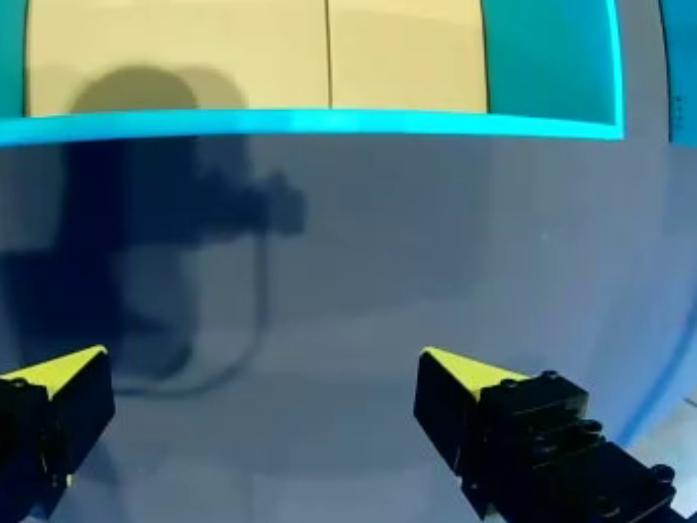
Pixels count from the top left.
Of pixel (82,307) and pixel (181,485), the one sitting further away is pixel (181,485).
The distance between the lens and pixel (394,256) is 13.6 in.
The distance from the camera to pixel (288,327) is 13.0 in.
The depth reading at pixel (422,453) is 17.3 in.
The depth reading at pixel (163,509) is 13.6 in.
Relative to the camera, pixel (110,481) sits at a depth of 12.4 in.
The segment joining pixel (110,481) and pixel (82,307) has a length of 7.3 in.
